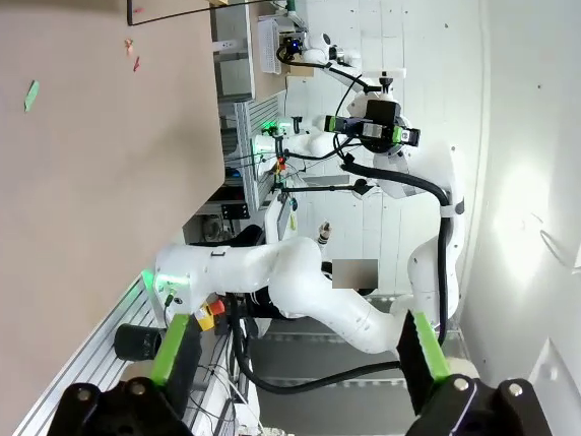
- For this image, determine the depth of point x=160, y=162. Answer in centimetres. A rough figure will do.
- 62 cm.
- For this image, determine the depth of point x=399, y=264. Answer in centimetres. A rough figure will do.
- 406 cm.
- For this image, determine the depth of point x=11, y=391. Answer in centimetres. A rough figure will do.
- 26 cm.
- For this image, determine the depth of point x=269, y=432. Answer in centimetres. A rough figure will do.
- 133 cm.
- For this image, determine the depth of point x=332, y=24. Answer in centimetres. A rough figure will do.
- 306 cm.
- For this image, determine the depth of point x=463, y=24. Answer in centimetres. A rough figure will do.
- 283 cm.
